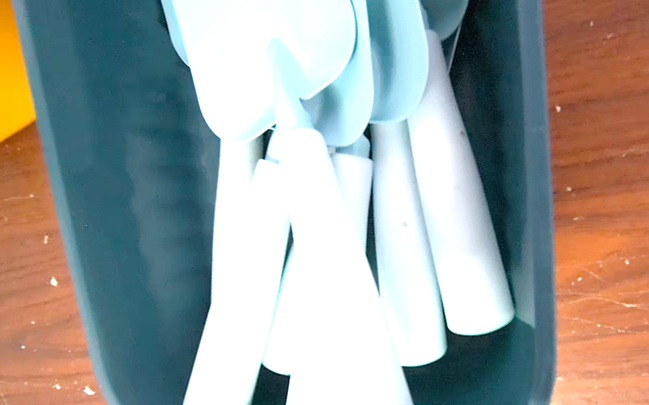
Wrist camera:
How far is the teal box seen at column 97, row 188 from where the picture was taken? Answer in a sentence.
The teal box seen at column 97, row 188 sits 15.7 centimeters from the camera.

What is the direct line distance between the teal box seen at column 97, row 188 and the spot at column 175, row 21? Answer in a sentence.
The segment joining the teal box seen at column 97, row 188 and the spot at column 175, row 21 has a length of 7.8 centimeters.

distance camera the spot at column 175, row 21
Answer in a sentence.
The range from the camera to the spot at column 175, row 21 is 18.7 centimeters.

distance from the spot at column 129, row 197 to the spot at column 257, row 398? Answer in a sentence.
The segment joining the spot at column 129, row 197 and the spot at column 257, row 398 has a length of 9.7 centimeters.

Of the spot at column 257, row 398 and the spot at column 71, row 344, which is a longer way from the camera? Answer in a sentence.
In this photo, of the spot at column 257, row 398 and the spot at column 71, row 344, the more distant one is the spot at column 71, row 344.

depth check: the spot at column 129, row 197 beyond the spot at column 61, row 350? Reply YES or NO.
NO

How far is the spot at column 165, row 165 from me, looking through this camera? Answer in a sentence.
The z-distance from the camera to the spot at column 165, row 165 is 18.5 centimeters.

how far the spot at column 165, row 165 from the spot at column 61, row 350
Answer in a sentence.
The segment joining the spot at column 165, row 165 and the spot at column 61, row 350 has a length of 16.3 centimeters.

